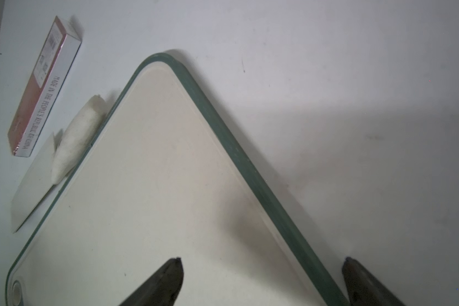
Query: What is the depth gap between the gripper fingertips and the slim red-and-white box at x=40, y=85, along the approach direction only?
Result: 20.2 cm.
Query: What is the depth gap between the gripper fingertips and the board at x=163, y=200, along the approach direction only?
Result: 5.8 cm.
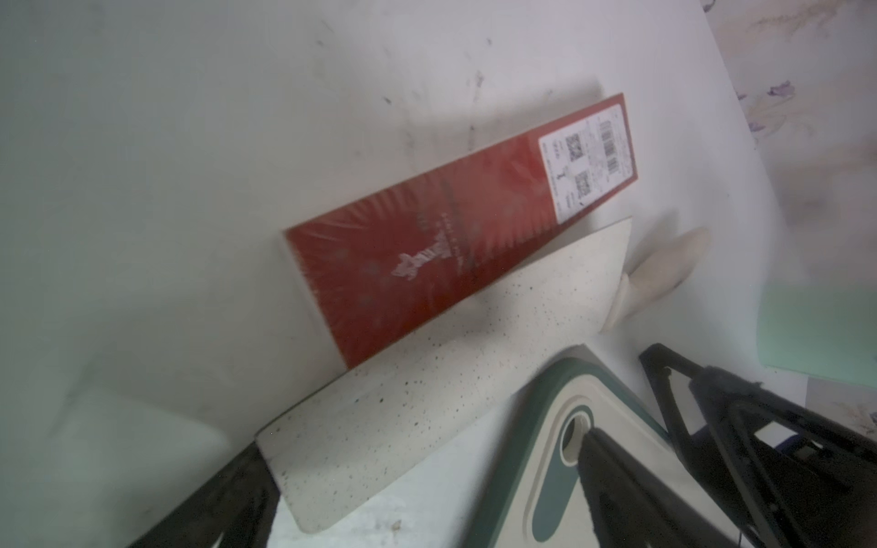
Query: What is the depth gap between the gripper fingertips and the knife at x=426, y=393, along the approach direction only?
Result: 2.2 cm.
